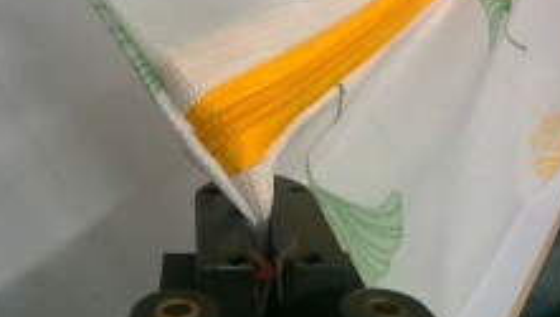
quick q: the spot at pixel column 328, row 112 under 38 centimeters from the cam?
A. Yes
B. No
Answer: A
If I drew a straight line from the spot at pixel column 72, row 196 to the spot at pixel column 31, row 128, how long would it be (cm)?
Answer: 1.8 centimeters
Which one's nearer, the spot at pixel column 120, row 313 or the spot at pixel column 345, row 204?
A. the spot at pixel column 120, row 313
B. the spot at pixel column 345, row 204
Answer: A
What's the distance from my viewpoint to the spot at pixel column 148, row 199?
A. 20.3 centimeters
B. 48.3 centimeters
C. 13.2 centimeters
D. 31.3 centimeters
Answer: C
If you measured from the camera, would the spot at pixel column 31, row 128 or the spot at pixel column 188, row 272 be closer?
A. the spot at pixel column 188, row 272
B. the spot at pixel column 31, row 128
Answer: A
The spot at pixel column 72, row 196 closer than 20 centimeters to the lens?
A. Yes
B. No
Answer: A
If you stretched a string from the spot at pixel column 328, row 112 straight to the spot at pixel column 120, row 313, how long would it be?
A. 4.4 centimeters
B. 2.0 centimeters
C. 9.6 centimeters
Answer: C
